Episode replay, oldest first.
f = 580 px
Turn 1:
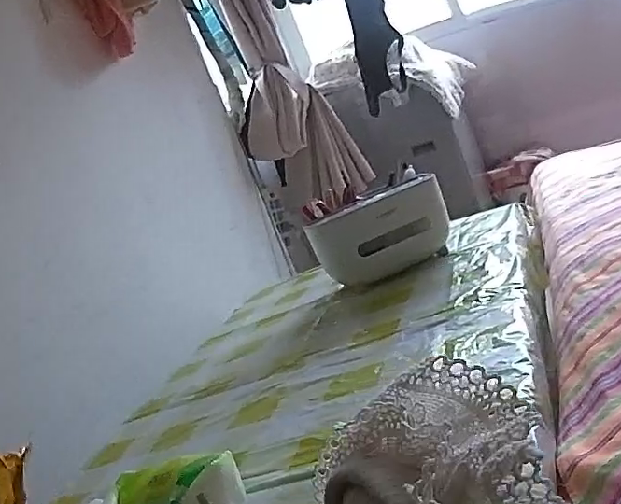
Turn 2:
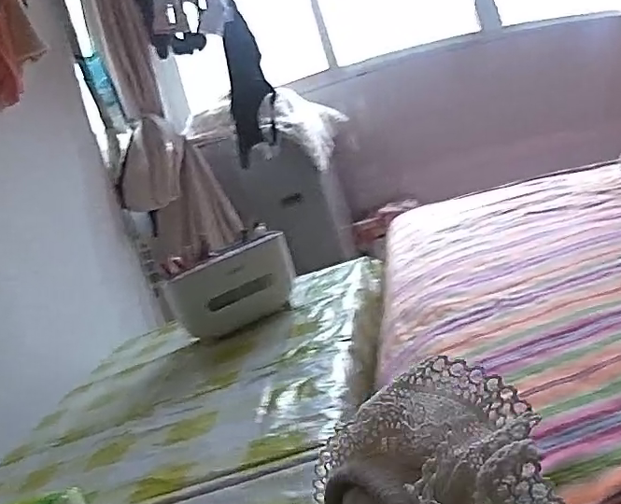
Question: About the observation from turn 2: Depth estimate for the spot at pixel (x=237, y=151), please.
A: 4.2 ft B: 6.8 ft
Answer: B

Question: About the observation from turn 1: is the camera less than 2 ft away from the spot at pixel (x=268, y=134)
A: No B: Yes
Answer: A

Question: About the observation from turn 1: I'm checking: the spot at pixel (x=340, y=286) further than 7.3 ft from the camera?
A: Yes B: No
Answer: B

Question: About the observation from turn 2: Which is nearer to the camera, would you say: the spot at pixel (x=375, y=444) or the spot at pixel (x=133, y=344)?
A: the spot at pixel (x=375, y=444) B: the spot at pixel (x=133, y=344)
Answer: A

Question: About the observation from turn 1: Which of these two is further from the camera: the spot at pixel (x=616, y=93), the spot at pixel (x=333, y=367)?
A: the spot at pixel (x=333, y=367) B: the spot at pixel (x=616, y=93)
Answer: B

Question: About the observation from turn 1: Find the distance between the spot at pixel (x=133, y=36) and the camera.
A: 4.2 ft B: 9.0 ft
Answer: A

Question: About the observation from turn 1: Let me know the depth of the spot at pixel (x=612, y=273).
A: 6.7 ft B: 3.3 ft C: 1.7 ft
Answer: C

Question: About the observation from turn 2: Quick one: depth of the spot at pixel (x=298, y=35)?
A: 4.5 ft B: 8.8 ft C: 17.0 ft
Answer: B

